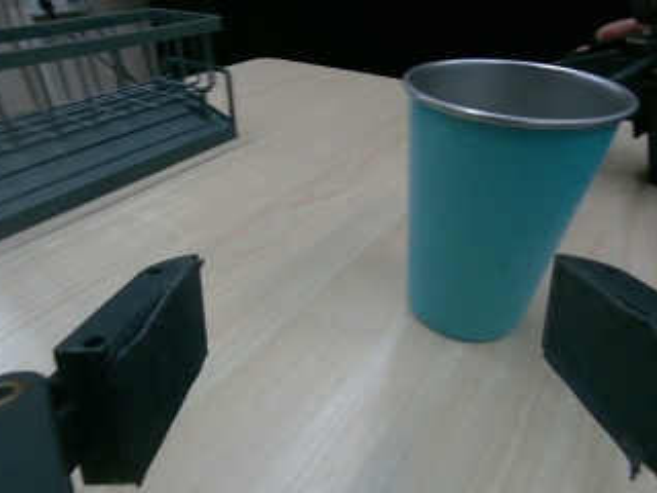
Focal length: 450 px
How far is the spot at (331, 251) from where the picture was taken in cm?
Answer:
That's 27.5 cm.
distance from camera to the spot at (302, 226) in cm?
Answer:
Close to 29.7 cm.
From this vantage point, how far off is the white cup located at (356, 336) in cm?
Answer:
I can't spot any white cup.
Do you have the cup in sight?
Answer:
yes
